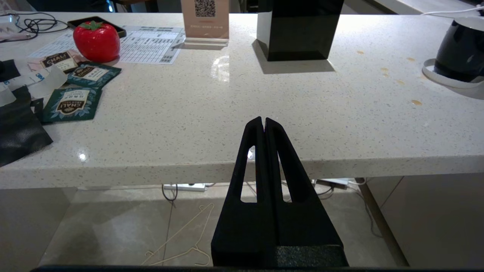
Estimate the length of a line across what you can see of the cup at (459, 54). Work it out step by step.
True span ≈ 11.0 cm
Opposite edges: (459, 17), (459, 80)
Span in pixels = 80 - 17 = 63 px
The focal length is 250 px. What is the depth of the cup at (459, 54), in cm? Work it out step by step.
Distance = focal length × true span / span in pixels = 250 × 11.0 / 63 = 43.7 cm
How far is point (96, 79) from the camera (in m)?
0.43
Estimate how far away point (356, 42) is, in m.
0.61
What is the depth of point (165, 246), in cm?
111.2
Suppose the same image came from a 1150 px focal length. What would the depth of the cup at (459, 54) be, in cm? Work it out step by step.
Distance = focal length × true span / span in pixels = 1150 × 11.0 / 63 = 200.8 cm
